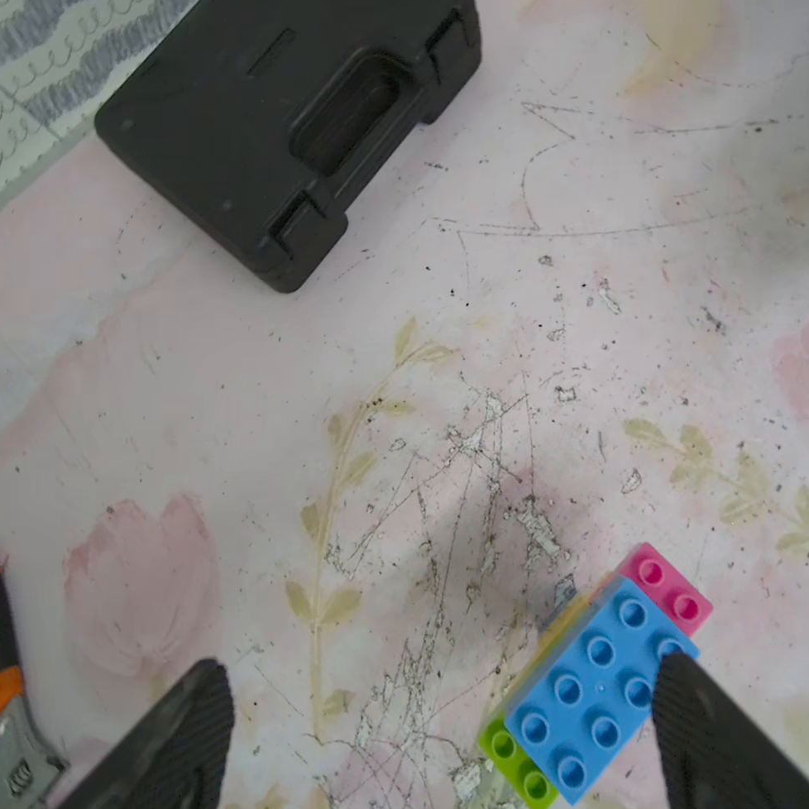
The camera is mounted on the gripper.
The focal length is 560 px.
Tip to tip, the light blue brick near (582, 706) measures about 6.2 centimetres.
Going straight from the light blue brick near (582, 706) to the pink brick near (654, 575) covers 5.3 centimetres.
